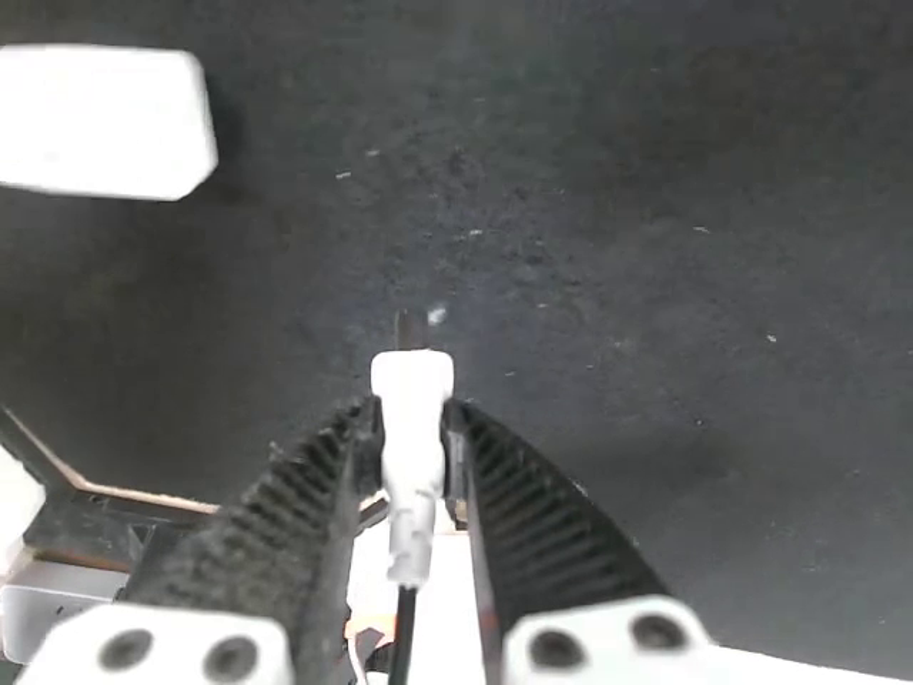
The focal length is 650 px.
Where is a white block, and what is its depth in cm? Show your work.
Location: (100, 122)
Edge pixels: (109, 46), (109, 197)
Span in pixels = 197 − 46 = 151 px
True span ≈ 3.5 cm
Distance = focal length × true span / span in pixels = 650 × 3.5 / 151 = 15.1 cm
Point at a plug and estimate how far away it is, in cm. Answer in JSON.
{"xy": [414, 374], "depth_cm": 13.0}
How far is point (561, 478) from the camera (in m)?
0.106
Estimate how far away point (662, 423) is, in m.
0.215
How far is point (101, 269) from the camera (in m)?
0.189
